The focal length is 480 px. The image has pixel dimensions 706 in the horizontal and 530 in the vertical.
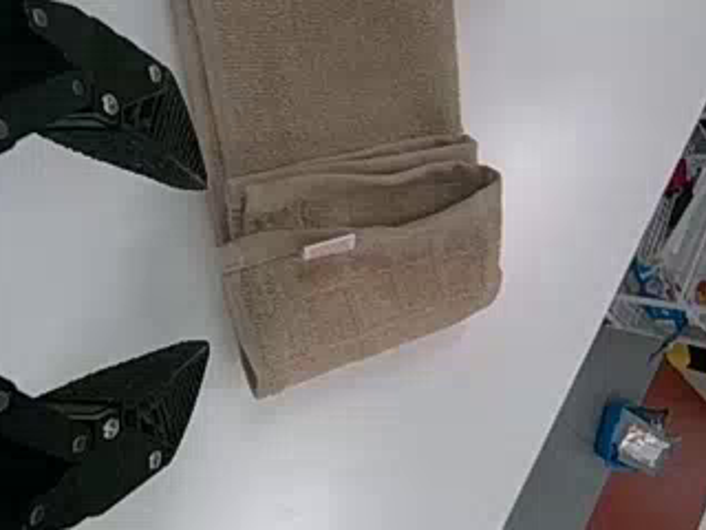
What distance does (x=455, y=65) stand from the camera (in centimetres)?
31.1

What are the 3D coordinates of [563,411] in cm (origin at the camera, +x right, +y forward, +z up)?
(76.3, 168.8, -53.1)

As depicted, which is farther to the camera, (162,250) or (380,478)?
(380,478)

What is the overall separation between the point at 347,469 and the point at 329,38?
277mm

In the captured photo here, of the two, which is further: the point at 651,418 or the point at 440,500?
the point at 651,418

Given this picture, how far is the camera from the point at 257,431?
299mm

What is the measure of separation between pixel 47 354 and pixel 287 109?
0.590 ft

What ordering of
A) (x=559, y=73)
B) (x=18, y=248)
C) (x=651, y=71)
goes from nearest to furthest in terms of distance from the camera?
1. (x=18, y=248)
2. (x=559, y=73)
3. (x=651, y=71)

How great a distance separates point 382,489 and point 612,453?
173.2cm

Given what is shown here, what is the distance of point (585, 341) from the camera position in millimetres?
425

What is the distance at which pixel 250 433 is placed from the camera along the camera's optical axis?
29.7cm

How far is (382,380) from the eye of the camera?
0.336m

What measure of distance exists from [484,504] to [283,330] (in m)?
0.252

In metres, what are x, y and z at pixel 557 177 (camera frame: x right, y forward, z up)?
(0.174, 0.397, 0.074)

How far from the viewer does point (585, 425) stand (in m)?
1.744

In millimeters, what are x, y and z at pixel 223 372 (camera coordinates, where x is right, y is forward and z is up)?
(-76, 288, -63)

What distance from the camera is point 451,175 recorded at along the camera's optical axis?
0.928 feet

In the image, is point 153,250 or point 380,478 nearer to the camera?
point 153,250

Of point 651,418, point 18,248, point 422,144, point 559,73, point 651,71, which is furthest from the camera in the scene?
point 651,418

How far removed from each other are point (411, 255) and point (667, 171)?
0.351 m

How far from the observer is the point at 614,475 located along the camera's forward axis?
1926mm

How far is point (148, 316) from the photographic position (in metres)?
0.268

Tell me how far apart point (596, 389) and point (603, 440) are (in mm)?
184
